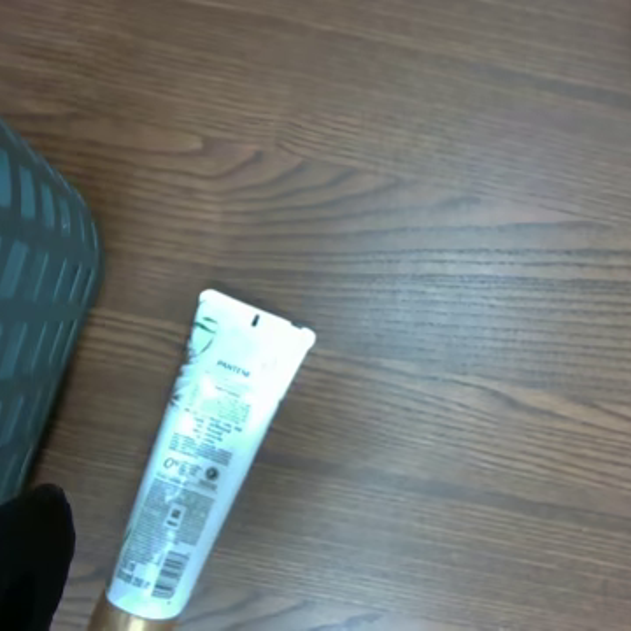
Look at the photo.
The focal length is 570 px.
Which way, right or left, should the barcode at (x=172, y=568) be shifted to be centred horizontally in the image? Answer: Right.
Should the robot move its gripper left or right to line up with the white tube? Answer: Left.
vertically in the picture, does the barcode go down or up to reach the white tube? Answer: Up.
